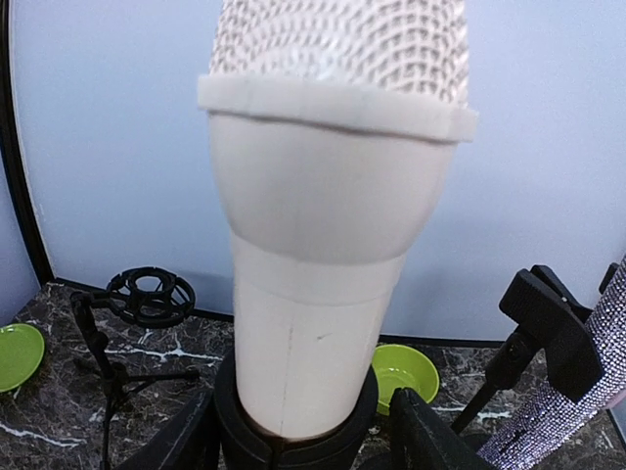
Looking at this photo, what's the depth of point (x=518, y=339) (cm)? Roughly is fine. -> Approximately 16 centimeters
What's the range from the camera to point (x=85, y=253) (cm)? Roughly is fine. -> Approximately 56 centimeters
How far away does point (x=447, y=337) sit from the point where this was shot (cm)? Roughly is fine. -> Approximately 56 centimeters
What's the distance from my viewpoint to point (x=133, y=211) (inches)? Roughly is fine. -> Approximately 20 inches
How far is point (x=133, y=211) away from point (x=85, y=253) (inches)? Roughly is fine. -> Approximately 7 inches
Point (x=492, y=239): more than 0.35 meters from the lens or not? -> Yes
